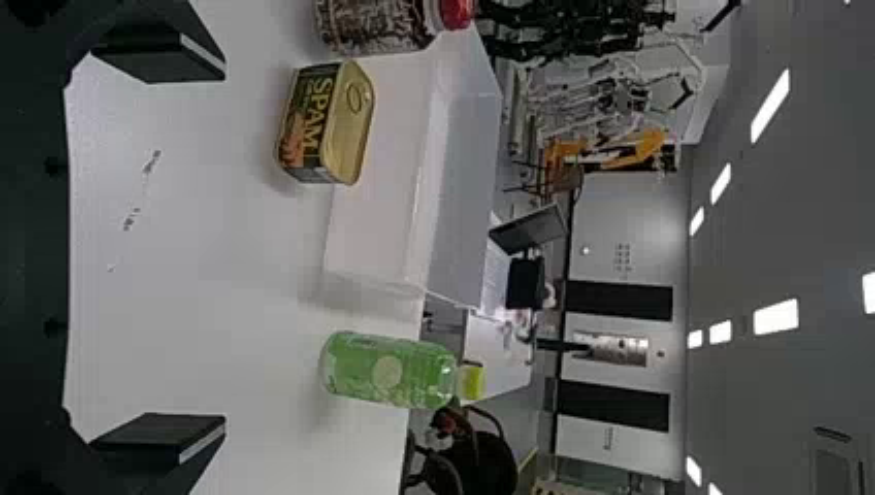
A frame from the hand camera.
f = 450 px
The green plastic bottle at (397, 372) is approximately 2 inches in width.
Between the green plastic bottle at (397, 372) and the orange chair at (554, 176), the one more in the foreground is the green plastic bottle.
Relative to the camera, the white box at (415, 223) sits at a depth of 24 inches.
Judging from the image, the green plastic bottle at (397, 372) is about 5 inches long.
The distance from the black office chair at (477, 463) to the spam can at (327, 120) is 64 inches.
